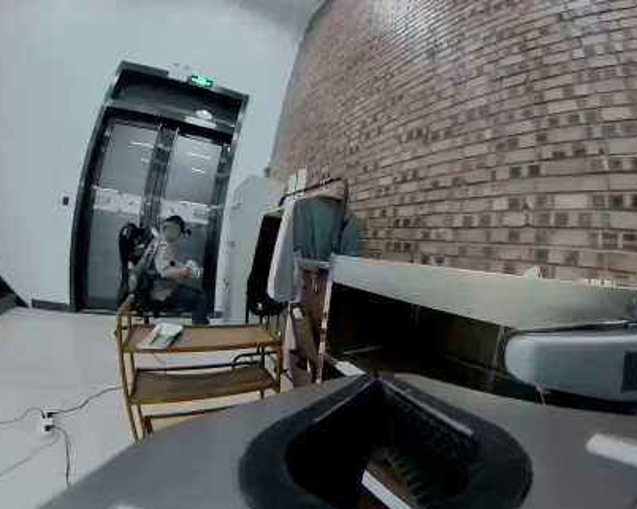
[request] In this picture, how far from the camera is point (385, 76), in metres? A rough figure will do.
[reply] 1.4
[request] Who is nearer to the camera, point (221, 346) or point (190, 92)?
[reply] point (221, 346)
[request] is point (350, 105) closer than 3 m to the camera
[reply] Yes
[request] Who is nearer to the camera, point (417, 46) or point (203, 153)?
[reply] point (417, 46)
[request] Check: point (293, 83) nearer than 2 m to camera?
[reply] No
[request] Estimate, in the real 3D scene, the distance from point (385, 76) to point (190, 92). Give it in metres. A rough figure will do.
[reply] 3.0
[request] Point (203, 153) to point (293, 83), how far, in metres? A rough figure will do.
[reply] 1.7
